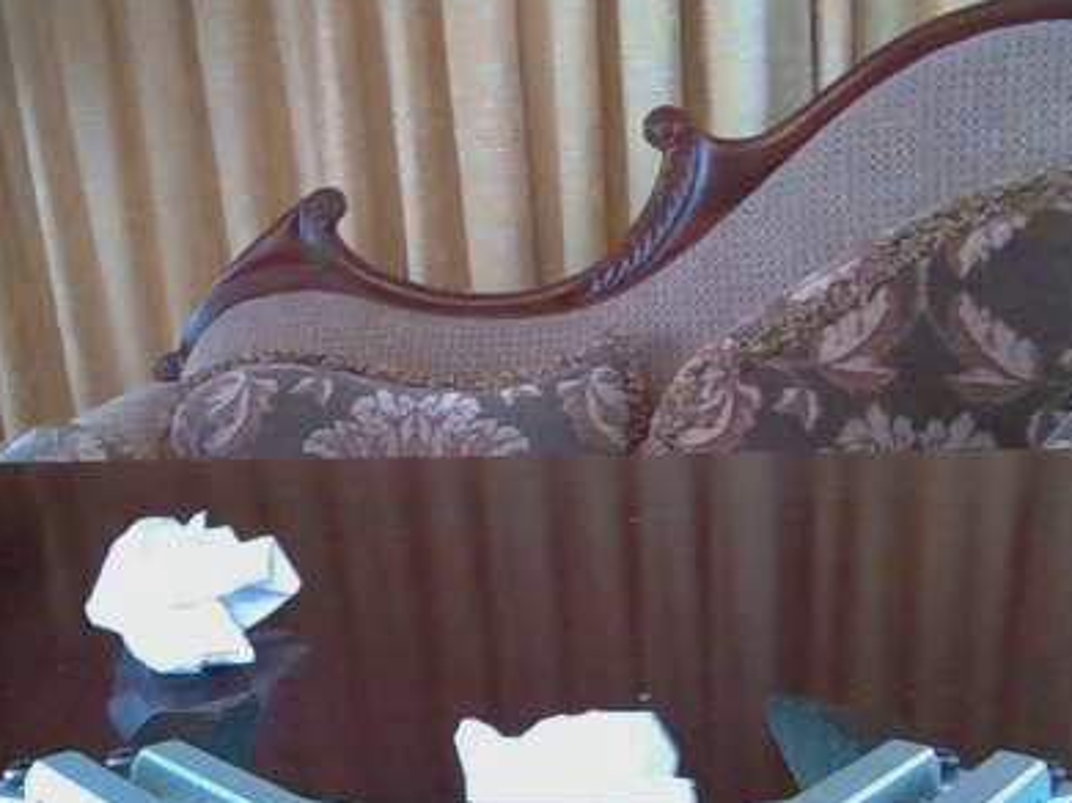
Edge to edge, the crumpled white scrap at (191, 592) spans 5.5 cm.
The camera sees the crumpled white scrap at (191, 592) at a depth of 36.0 cm.
